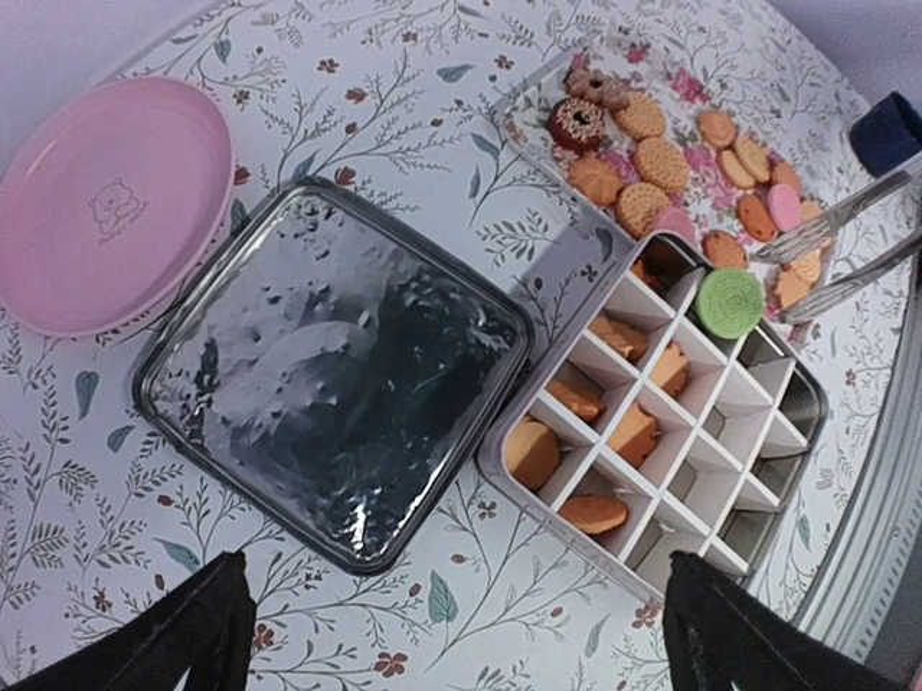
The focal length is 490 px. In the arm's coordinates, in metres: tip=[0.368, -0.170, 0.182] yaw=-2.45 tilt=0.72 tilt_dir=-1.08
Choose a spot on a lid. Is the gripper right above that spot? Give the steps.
Lid: at (337, 363)
Spot straight below the gripper: (404, 511)
Offset right in the image ≈ -0.040 m
Offset up in the image ≈ 0.084 m
Image right, in the arm's axes = (cos(yaw), sin(yaw)) = (cos(-2.45), sin(-2.45)) = (-0.770, -0.638)
Image up, in the arm's axes = (-sin(yaw), cos(yaw)) = (0.638, -0.770)
Move = offset right · image right + offset up · image up = -0.040 · (-0.770, -0.638) + 0.084 · (0.638, -0.770) = (0.084, -0.039) m
Goal = tip + move = (0.368, -0.170) + (0.084, -0.039) = (0.452, -0.209) m
Distance to move = √(0.084² + (-0.039)²) = 0.093 m
Lined up (within 0.02 m)? 0.093 ≥ 0.02, so no
